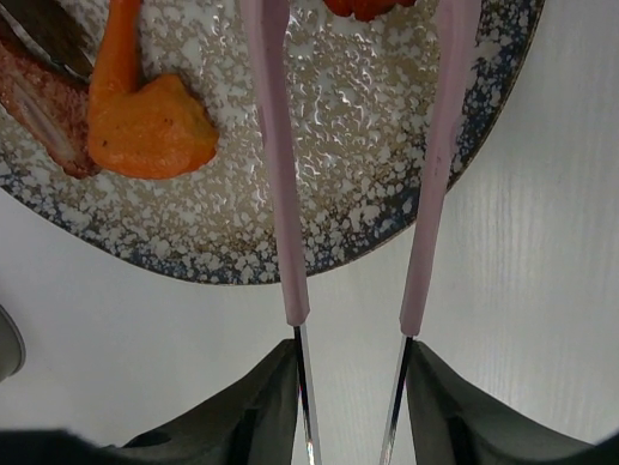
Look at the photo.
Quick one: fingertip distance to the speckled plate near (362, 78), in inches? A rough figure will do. 4
